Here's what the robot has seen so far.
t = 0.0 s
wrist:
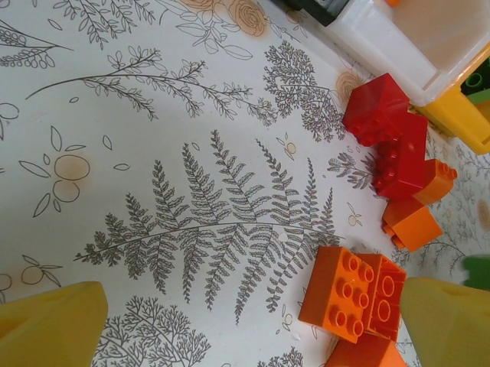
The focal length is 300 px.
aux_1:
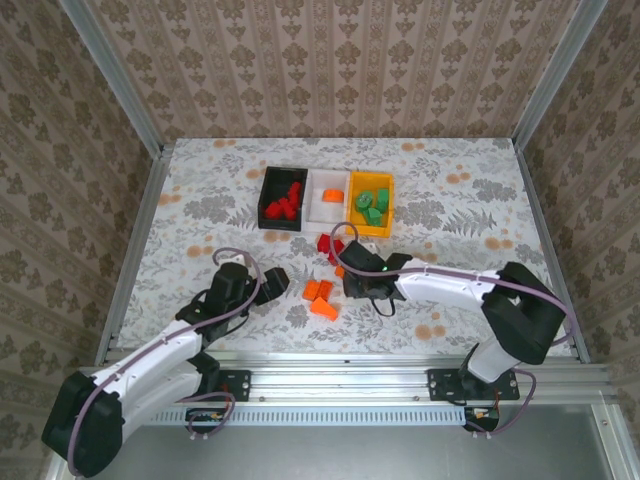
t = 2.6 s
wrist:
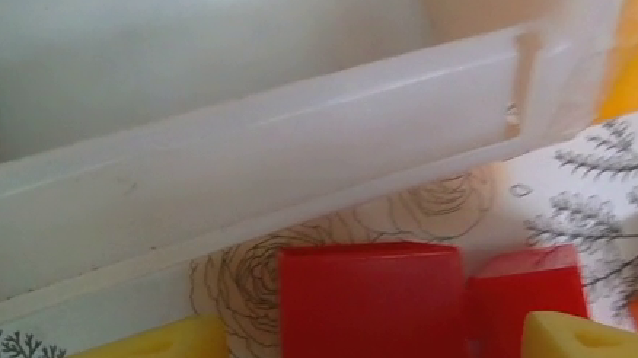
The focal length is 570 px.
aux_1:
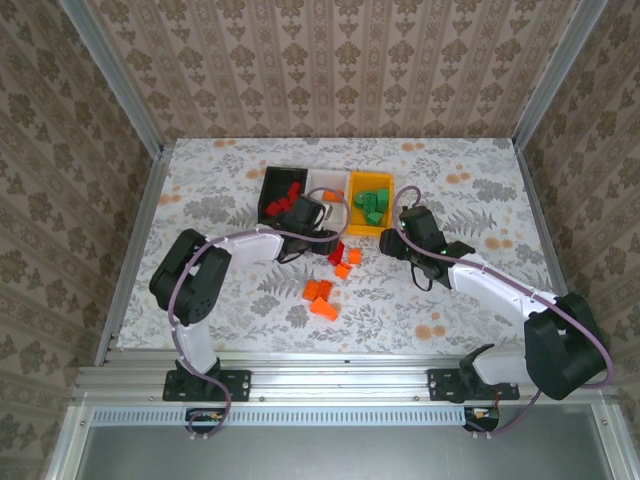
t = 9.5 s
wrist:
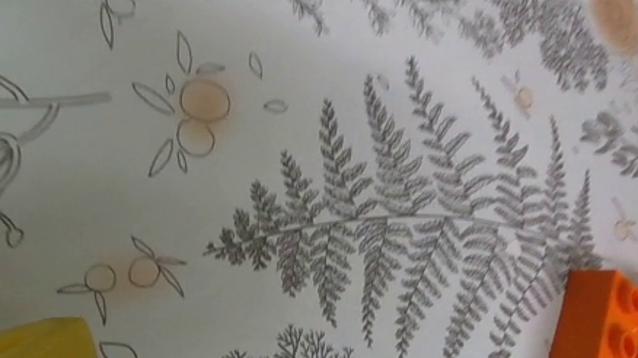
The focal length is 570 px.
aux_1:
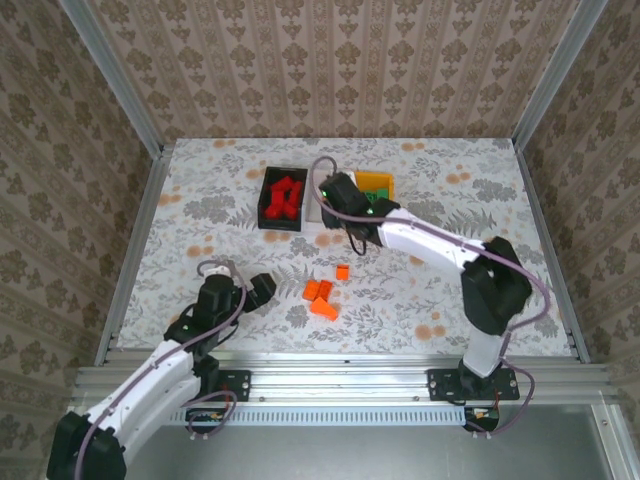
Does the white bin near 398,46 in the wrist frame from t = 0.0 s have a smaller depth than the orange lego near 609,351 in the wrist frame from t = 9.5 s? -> No.
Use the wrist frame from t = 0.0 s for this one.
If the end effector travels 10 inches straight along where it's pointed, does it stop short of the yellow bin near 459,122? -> No.
